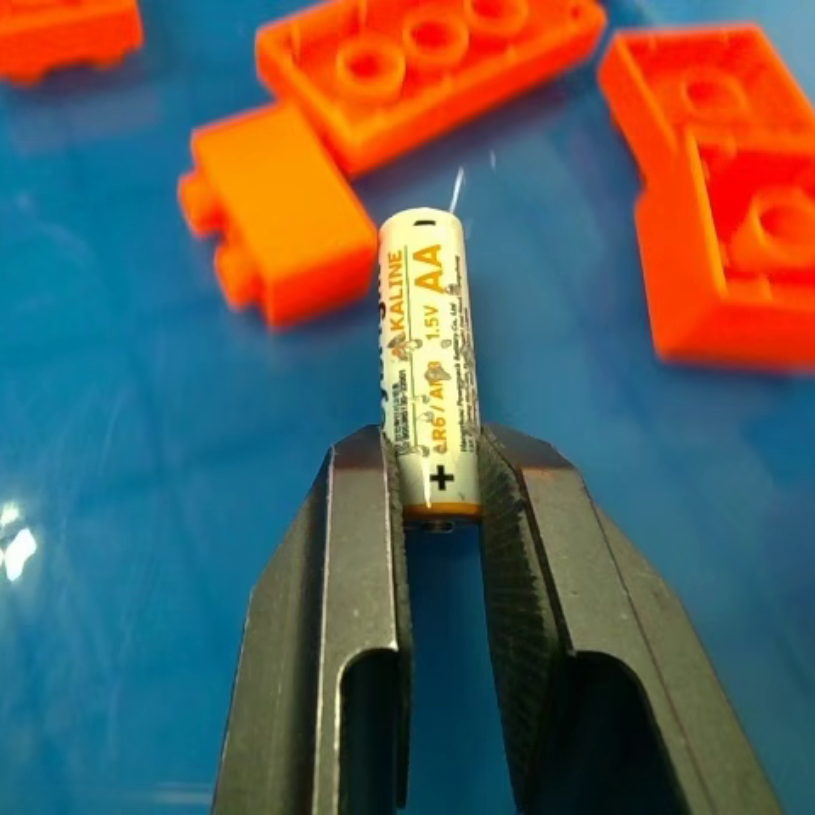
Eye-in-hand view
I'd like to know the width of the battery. 14 mm
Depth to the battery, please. 101 mm
